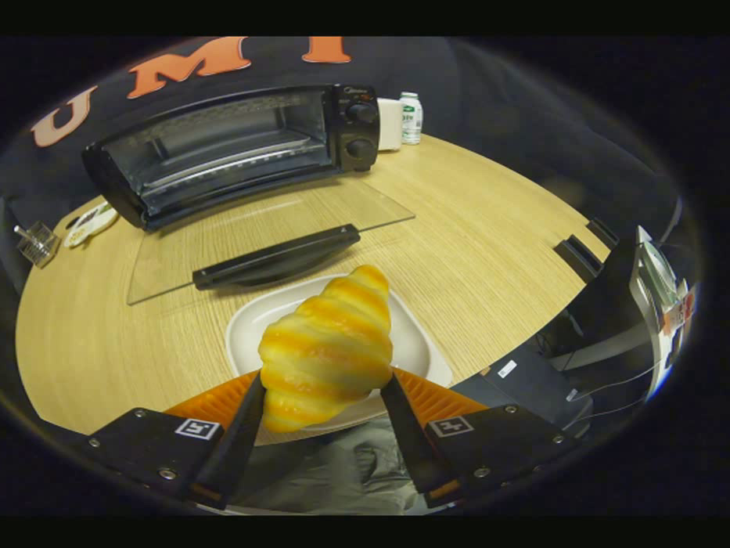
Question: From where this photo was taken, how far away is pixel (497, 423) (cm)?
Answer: From the lens, pixel (497, 423) is about 6.9 centimeters away.

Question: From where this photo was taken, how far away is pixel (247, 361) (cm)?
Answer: From the lens, pixel (247, 361) is about 17.8 centimeters away.

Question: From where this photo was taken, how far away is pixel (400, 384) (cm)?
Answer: From the lens, pixel (400, 384) is about 12.0 centimeters away.

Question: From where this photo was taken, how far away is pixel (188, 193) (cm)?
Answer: From the lens, pixel (188, 193) is about 28.1 centimeters away.

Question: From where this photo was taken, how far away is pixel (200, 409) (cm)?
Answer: From the lens, pixel (200, 409) is about 8.0 centimeters away.

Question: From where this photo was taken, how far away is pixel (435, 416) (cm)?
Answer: From the lens, pixel (435, 416) is about 8.8 centimeters away.

